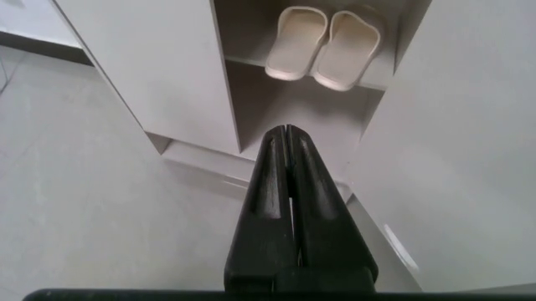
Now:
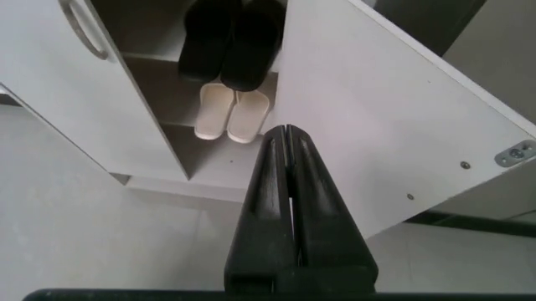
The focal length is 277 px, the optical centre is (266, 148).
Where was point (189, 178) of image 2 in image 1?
[242, 149]
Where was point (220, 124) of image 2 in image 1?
[304, 62]
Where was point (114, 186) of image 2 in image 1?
[149, 153]
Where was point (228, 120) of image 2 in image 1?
[314, 60]
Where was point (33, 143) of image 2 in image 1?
[73, 97]
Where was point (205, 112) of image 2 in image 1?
[283, 45]
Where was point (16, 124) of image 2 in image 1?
[61, 77]
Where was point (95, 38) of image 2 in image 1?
out of view
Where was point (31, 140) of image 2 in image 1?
[71, 94]
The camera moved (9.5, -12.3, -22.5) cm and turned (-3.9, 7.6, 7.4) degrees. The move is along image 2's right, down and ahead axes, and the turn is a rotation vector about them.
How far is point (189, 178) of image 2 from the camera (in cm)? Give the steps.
Same point in image 1: (242, 149)
Lens distortion: small
Without the rotation = (242, 149) rotated by (3.9, -7.6, -7.4) degrees = (203, 136)
Shift in y = 136 - 178 = -42 px
Pixels from centre = 136 - 148 = -12 px
Depth = (focal length × move down - pixels from centre × move ahead) / shift = (277 × (-12.3) - (-12) × (-22.5)) / (-42) = (-3407.1 - 270) / (-42) = -3677.1 / (-42) = 87.5 cm
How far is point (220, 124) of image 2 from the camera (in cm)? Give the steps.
Same point in image 1: (304, 62)
Lens distortion: small
Without the rotation = (304, 62) rotated by (3.9, -7.6, -7.4) degrees = (255, 40)
Shift in y = 40 - 124 = -84 px
Pixels from centre = 40 - 148 = -108 px
Depth = (focal length × move down - pixels from centre × move ahead) / shift = (277 × (-12.3) - (-108) × (-22.5)) / (-84) = (-3407.1 - 2430) / (-84) = -5837.1 / (-84) = 69.5 cm
